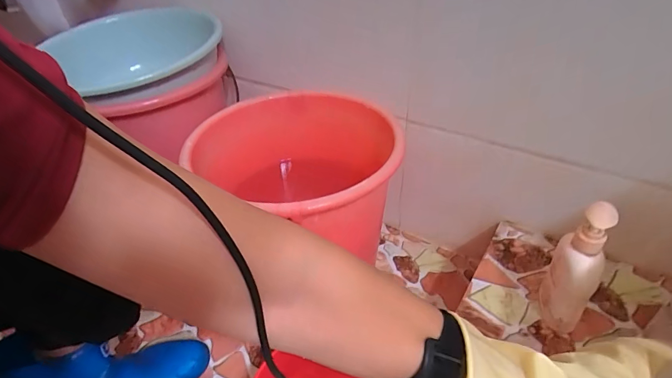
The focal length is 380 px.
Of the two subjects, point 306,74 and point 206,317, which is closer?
point 206,317

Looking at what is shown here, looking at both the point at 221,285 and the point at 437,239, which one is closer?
the point at 221,285

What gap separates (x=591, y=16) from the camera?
35.4 cm

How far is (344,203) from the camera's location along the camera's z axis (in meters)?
0.478

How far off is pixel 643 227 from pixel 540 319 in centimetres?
20.8

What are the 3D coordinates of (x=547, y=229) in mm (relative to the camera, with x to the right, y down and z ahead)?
(370, 72, 658)

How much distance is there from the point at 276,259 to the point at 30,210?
0.125 meters

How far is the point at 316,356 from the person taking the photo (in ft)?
0.818

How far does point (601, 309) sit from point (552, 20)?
1.377ft

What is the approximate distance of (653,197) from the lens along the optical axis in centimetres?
52.4

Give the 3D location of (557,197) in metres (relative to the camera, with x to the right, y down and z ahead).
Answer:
(0.369, 0.014, 0.625)

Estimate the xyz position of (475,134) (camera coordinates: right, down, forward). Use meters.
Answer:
(0.231, -0.090, 0.621)

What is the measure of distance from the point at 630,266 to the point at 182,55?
34.33 inches

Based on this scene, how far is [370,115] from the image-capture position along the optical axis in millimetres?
633

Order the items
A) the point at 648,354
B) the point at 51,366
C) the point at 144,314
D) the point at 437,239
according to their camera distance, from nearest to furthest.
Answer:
the point at 648,354 → the point at 51,366 → the point at 144,314 → the point at 437,239

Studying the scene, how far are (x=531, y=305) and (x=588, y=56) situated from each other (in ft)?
1.118

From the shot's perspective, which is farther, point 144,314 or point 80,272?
point 144,314

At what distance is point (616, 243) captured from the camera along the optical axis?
581 millimetres

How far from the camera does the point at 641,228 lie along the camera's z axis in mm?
550

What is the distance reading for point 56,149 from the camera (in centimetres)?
16.4

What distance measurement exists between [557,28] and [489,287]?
36.9cm

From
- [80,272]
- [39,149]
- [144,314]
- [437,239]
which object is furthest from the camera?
[437,239]

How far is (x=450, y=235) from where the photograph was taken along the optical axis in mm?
791
